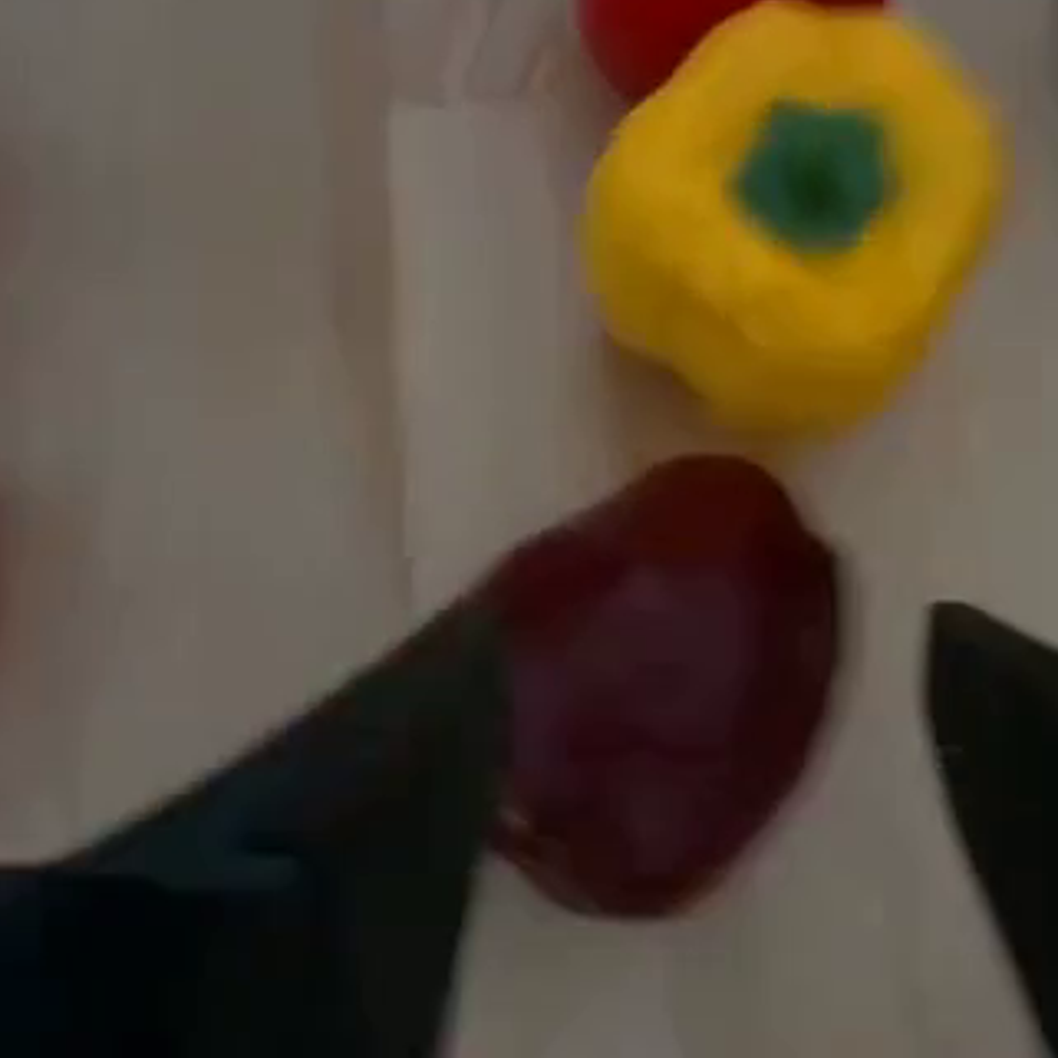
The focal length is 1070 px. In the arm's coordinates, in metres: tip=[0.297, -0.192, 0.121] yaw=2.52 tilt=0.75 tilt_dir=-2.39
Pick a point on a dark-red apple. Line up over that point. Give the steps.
Dark-red apple: pixel (670, 680)
Going straight down, the gripper lands at: (630, 738)
Error right in the image ≈ 0.005 m
Error up in the image ≈ 0.008 m
Image right, in the arm's axes = (cos(yaw), sin(yaw)) = (cos(2.52), sin(2.52)) = (-0.813, 0.582)
Image up, in the arm's axes = (-sin(yaw), cos(yaw)) = (-0.582, -0.813)
Move = error right * image right + error up * image up = 0.005 * (-0.813, 0.582) + 0.008 * (-0.582, -0.813) = (-0.009, -0.004) m
Goal = tip + move = (0.297, -0.192) + (-0.009, -0.004) = (0.288, -0.196) m
Length of the move = sqrt((-0.009)^2 + (-0.004)^2) = 0.010 m
Lined up to begin with (within 0.02 m)? 0.010 < 0.02, so yes
